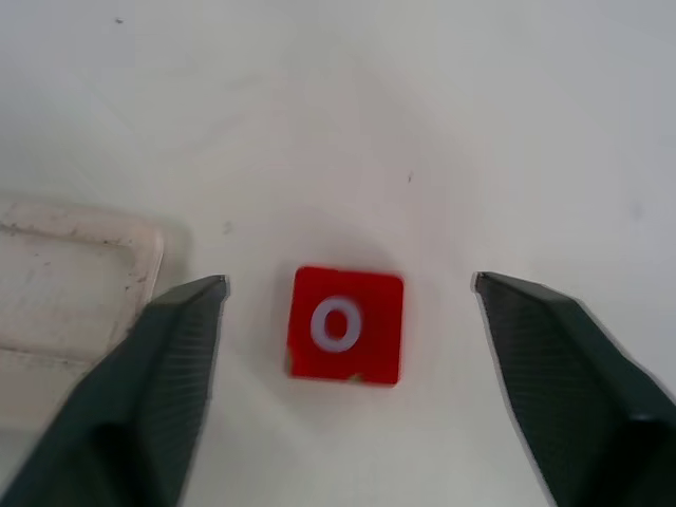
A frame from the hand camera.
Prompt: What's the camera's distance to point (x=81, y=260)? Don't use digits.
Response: thirteen centimetres

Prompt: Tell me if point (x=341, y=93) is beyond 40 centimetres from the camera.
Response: no

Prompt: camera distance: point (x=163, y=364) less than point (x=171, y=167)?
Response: yes

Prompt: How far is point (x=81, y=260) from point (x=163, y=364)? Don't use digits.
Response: nine centimetres

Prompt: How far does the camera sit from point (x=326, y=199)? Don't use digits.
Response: fifteen centimetres

